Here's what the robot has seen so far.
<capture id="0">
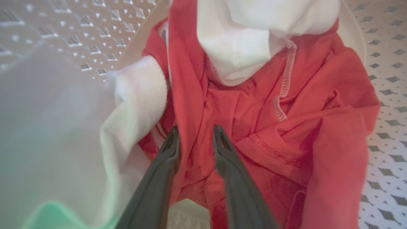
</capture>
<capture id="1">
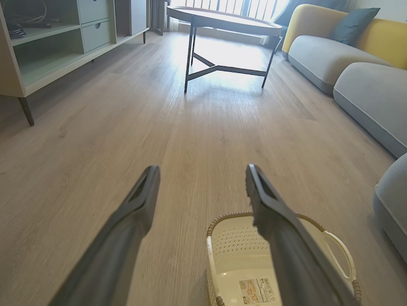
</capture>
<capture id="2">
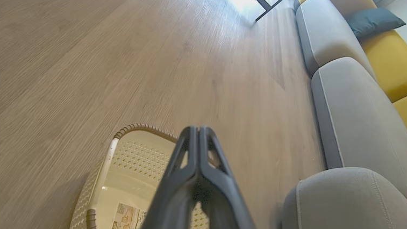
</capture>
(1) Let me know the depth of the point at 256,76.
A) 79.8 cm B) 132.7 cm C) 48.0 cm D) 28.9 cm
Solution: B
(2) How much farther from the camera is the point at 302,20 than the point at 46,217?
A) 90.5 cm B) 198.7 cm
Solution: B
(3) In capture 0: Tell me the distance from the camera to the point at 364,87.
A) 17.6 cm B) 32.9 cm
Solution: A
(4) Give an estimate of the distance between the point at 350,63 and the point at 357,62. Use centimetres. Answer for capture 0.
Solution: 0.8 cm
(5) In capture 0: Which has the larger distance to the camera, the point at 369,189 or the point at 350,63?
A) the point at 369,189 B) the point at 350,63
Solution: B
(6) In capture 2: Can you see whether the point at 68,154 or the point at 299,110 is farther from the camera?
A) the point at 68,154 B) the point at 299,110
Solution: B
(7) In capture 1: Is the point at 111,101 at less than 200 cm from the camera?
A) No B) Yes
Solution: B
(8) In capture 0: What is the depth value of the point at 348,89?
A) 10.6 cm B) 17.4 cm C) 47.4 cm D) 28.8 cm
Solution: B
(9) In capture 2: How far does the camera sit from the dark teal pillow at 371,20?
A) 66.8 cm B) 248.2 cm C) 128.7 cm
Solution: B
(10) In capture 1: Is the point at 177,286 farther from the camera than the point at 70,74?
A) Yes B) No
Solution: B
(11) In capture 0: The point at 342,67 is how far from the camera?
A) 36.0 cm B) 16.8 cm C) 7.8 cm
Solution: B
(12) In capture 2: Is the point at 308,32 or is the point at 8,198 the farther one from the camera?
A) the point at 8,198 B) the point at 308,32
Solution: B
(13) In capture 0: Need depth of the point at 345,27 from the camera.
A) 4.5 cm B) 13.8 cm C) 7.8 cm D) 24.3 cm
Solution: B
